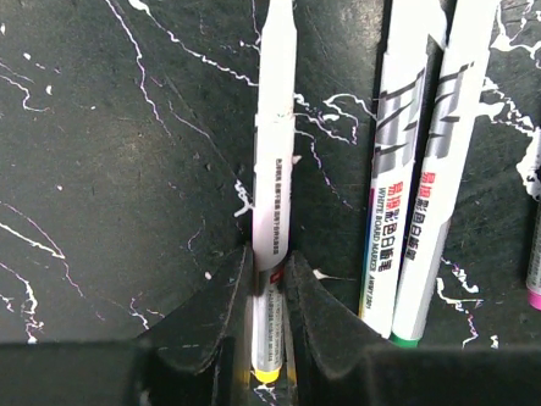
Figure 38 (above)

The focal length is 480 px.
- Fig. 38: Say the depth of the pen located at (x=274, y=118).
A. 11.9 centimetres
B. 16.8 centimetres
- A. 11.9 centimetres
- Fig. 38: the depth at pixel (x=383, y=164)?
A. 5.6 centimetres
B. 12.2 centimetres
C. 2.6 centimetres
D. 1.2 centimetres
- B. 12.2 centimetres
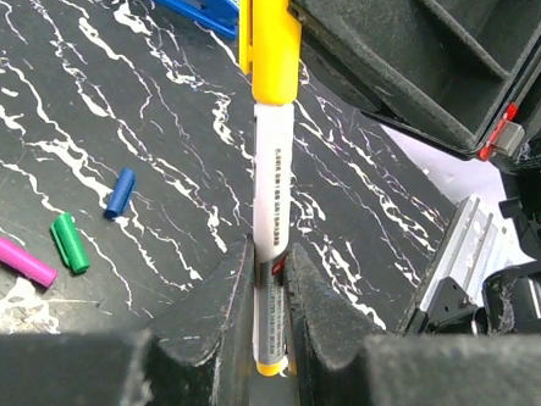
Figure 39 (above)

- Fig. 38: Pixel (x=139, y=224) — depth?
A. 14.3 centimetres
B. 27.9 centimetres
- A. 14.3 centimetres
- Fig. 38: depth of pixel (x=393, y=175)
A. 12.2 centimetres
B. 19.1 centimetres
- A. 12.2 centimetres
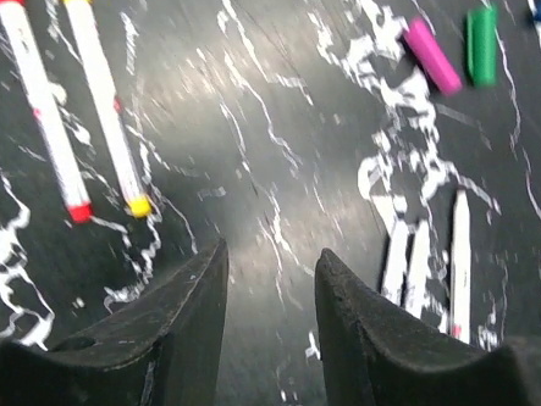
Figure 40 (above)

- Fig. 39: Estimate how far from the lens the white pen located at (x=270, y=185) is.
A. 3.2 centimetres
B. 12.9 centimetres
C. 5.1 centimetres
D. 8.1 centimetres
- B. 12.9 centimetres
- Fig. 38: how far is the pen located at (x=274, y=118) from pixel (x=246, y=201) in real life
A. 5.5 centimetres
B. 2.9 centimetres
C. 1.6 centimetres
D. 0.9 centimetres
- B. 2.9 centimetres
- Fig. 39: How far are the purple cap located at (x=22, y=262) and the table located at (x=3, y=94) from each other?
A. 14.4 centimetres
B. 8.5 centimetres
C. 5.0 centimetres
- A. 14.4 centimetres
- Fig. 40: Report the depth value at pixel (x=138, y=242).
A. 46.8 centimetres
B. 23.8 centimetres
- B. 23.8 centimetres
